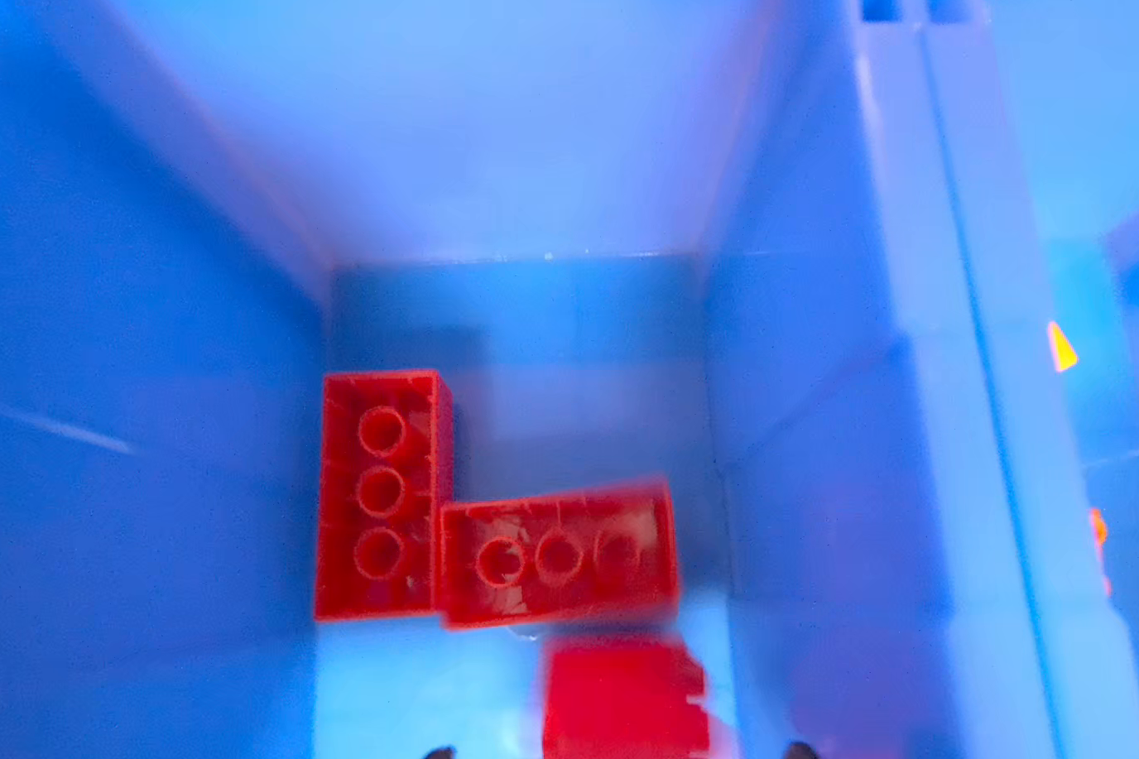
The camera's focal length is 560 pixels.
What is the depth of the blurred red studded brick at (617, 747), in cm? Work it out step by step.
Actual span ≈ 4.0 cm
Endpoints: (542, 751), (711, 744)
Apparent span = sqrt((711 - 542)^2 + (751 - 744)^2) = 169 px
Distance from the camera = focal length * actual span / apparent span = 560 * 4.0 / 169 = 13.3 cm
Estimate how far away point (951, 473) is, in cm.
7.2
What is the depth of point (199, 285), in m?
0.12
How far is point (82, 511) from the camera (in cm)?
9.4
